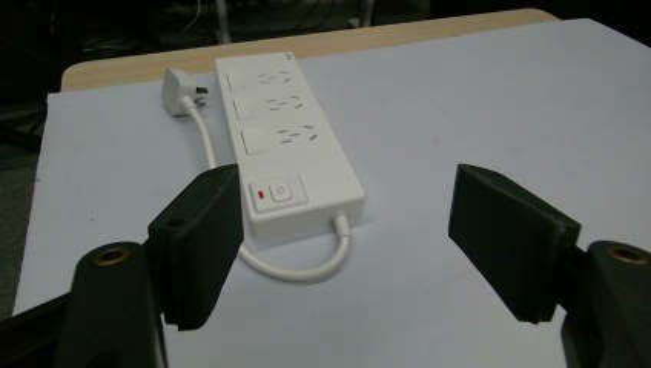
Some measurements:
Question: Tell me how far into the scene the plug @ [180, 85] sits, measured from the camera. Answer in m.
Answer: About 0.298 metres.

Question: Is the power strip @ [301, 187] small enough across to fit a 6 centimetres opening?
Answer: no

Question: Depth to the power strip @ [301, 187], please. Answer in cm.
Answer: About 24.1 centimetres from the camera.

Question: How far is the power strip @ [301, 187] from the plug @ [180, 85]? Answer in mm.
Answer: About 156 millimetres.

